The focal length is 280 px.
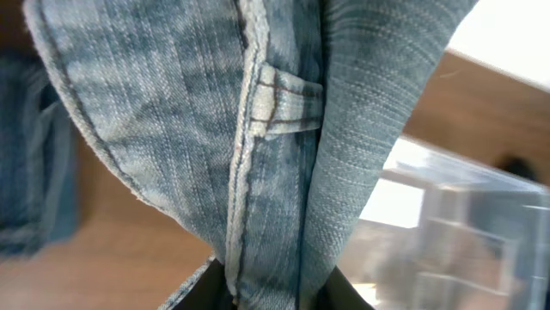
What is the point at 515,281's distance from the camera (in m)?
0.44

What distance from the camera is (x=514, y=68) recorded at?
59.4cm

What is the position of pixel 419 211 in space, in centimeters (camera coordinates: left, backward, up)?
(-27.2, -52.4, -10.5)

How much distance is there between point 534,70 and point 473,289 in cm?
47.2

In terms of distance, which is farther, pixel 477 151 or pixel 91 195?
pixel 477 151

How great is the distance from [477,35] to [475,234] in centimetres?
36.9

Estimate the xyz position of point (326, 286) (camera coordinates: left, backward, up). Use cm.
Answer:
(-1.2, -6.4, -3.0)

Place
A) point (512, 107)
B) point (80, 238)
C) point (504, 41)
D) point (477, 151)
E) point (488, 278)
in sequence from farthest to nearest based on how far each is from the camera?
point (512, 107) > point (477, 151) > point (504, 41) > point (488, 278) > point (80, 238)

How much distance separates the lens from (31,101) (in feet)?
0.94

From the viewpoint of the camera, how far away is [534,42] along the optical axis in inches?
19.64

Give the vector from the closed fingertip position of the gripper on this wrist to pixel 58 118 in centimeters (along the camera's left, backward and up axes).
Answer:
(24.5, -21.6, 7.6)

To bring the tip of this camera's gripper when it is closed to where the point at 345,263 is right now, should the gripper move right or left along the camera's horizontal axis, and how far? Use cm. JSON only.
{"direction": "right", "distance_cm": 11.9}

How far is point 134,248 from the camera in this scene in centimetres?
37.7

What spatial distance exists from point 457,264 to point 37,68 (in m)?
0.72

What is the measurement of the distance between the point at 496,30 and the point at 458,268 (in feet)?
1.44

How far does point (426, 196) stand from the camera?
531 millimetres

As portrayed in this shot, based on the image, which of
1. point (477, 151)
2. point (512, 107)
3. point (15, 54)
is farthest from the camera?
point (512, 107)

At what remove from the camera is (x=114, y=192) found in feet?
1.22

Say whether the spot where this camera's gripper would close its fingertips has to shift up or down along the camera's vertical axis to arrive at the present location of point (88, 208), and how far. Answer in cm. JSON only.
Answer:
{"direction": "down", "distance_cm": 3.6}

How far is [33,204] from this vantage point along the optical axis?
0.993ft

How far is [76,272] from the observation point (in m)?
0.35

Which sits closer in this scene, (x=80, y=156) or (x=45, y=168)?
(x=45, y=168)

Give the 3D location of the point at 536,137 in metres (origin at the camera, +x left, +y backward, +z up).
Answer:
(-0.611, -0.647, 0.043)

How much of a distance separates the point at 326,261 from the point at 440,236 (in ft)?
1.89

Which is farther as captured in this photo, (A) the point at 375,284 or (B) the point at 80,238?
(A) the point at 375,284

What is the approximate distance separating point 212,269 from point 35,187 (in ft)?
1.11

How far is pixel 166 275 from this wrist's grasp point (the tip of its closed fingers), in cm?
35.6
